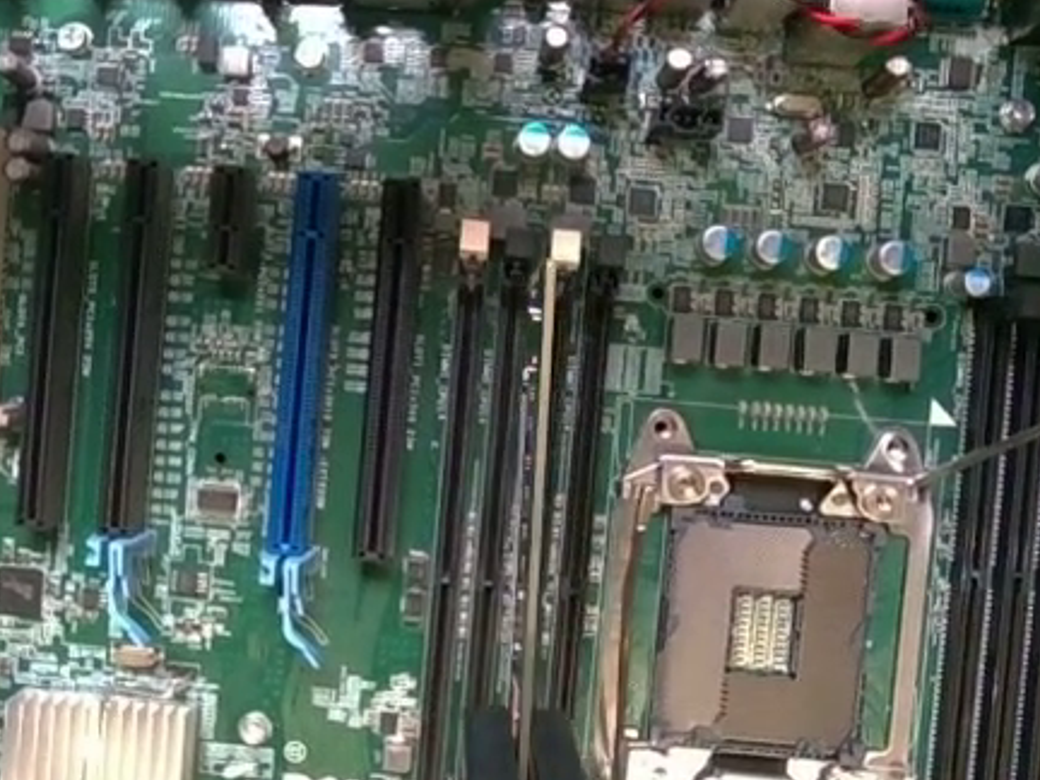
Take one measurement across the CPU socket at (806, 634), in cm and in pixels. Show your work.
Actual size ≈ 7.8 cm
Edges: (602, 619), (922, 643)
Size in pixels = √((922 - 602)² + (643 - 619)²) = 321 px
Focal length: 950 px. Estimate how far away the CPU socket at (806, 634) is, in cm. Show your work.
Distance = focal length × actual size / size in pixels = 950 × 7.8 / 321 = 23.1 cm
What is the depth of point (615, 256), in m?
0.21
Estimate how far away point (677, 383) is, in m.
0.23
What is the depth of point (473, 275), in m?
0.22
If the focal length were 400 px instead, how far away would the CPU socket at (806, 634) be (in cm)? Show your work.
Distance = focal length × actual size / size in pixels = 400 × 7.8 / 321 = 9.7 cm
